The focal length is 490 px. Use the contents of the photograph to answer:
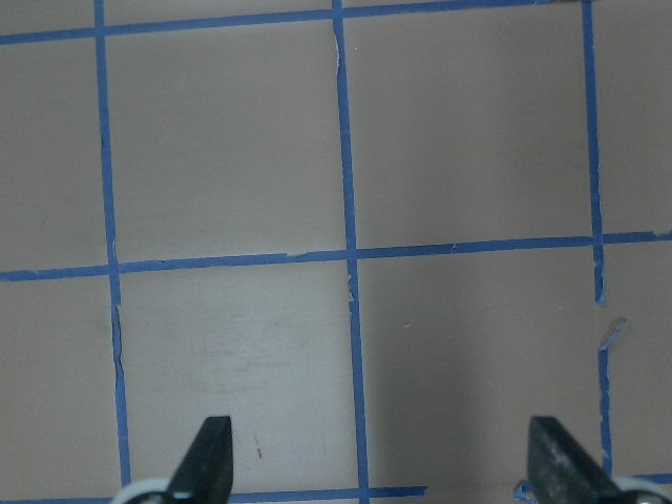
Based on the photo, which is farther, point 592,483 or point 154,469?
point 154,469

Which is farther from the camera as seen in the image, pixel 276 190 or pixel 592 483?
pixel 276 190

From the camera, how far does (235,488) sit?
49.1 centimetres

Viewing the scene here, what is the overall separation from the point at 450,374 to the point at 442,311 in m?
0.063

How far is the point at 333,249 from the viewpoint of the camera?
1.594ft

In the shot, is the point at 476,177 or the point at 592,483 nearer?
the point at 592,483

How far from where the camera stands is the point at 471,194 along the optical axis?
48.1 centimetres

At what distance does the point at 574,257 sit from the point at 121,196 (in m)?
0.456

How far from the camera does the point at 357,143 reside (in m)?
0.484

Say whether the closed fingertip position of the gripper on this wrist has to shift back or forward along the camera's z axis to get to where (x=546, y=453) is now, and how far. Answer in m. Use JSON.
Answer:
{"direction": "back", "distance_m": 0.028}

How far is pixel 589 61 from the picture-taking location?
1.563 ft

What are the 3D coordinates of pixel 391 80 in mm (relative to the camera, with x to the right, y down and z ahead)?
(52, -172, 482)

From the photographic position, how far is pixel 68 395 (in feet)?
1.624

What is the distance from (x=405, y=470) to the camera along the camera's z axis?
0.486 m

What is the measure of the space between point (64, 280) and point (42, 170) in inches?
4.49

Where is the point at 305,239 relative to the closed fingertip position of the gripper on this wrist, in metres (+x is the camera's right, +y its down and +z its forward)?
(-0.046, -0.071, 0.326)

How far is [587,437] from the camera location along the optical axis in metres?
0.480

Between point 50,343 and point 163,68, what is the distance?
0.301 meters

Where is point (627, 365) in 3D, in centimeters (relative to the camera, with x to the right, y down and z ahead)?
(28.4, 11.0, 47.8)

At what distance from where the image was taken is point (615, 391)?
1.571 feet

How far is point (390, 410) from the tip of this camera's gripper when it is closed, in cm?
34.2

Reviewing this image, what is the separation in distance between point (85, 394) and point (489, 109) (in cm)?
49.6

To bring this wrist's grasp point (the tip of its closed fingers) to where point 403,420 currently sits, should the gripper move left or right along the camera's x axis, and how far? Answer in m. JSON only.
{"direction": "right", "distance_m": 0.052}

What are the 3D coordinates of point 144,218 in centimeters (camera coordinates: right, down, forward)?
(-19.6, -3.5, 49.0)

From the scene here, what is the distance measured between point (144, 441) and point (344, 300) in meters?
0.249
